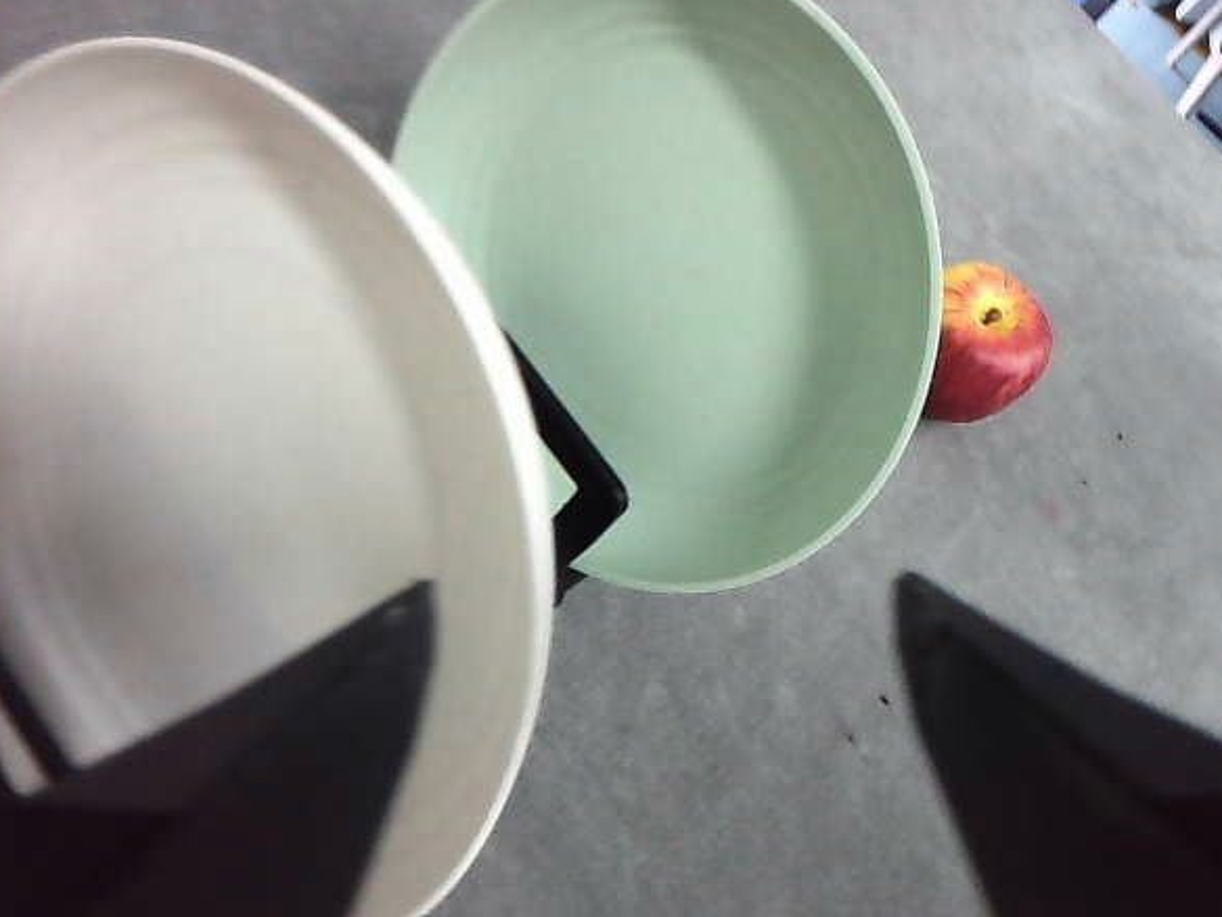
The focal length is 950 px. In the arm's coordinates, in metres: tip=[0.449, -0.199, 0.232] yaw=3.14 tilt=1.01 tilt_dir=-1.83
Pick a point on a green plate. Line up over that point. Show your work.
Green plate: at (672, 250)
Spot straight below the gripper: (407, 891)
Offset right in the picture ≈ 0.039 m
Offset up in the picture ≈ 0.169 m
Picture right, in the arm's axes = (cos(yaw), sin(yaw)) = (cos(3.14), sin(3.14)) = (-1.000, 0.002)
Picture up, in the arm's axes = (-sin(yaw), cos(yaw)) = (-0.002, -1.000)
Move = offset right × picture right + offset up × picture up = 0.039 × (-1.000, 0.002) + 0.169 × (-0.002, -1.000) = (-0.039, -0.169) m
Target = tip + move = (0.449, -0.199) + (-0.039, -0.169) = (0.410, -0.368) m
Distance to move = √((-0.039)² + (-0.169)²) = 0.173 m
Lined up to begin with (within 0.02 m)? 0.173 ≥ 0.02, so no
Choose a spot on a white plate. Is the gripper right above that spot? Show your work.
White plate: at (214, 438)
Spot straight below the gripper: (407, 891)
Offset right in the picture ≈ -0.074 m
Offset up in the picture ≈ 0.081 m
Picture right, in the arm's axes = (cos(yaw), sin(yaw)) = (cos(3.14), sin(3.14)) = (-1.000, 0.002)
Picture up, in the arm's axes = (-sin(yaw), cos(yaw)) = (-0.002, -1.000)
Move = offset right × picture right + offset up × picture up = -0.074 × (-1.000, 0.002) + 0.081 × (-0.002, -1.000) = (0.074, -0.081) m
Target = tip + move = (0.449, -0.199) + (0.074, -0.081) = (0.523, -0.280) m
Distance to move = √(0.074² + (-0.081)²) = 0.110 m
Lined up (within 0.02 m)? 0.110 ≥ 0.02, so no
